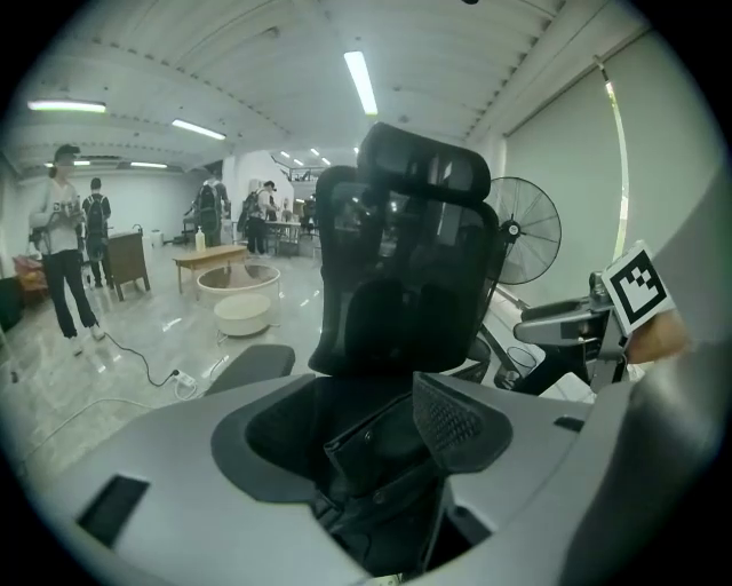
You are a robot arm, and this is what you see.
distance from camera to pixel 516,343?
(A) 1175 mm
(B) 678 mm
A

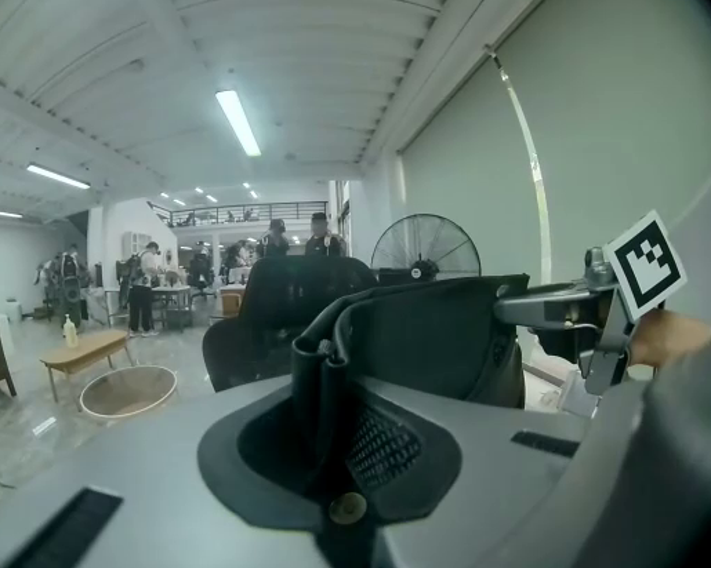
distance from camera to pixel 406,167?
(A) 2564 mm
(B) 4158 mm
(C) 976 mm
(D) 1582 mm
A

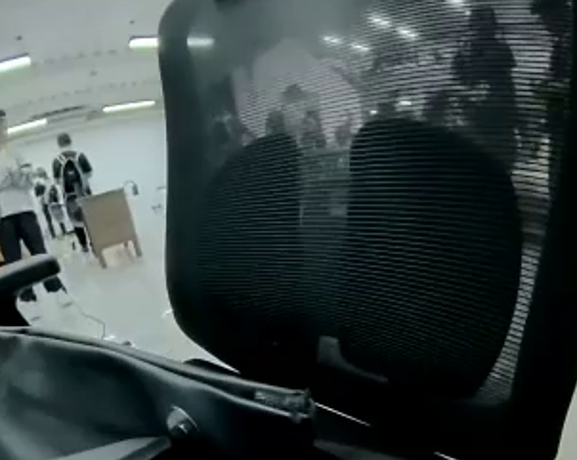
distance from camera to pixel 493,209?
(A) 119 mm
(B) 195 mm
B

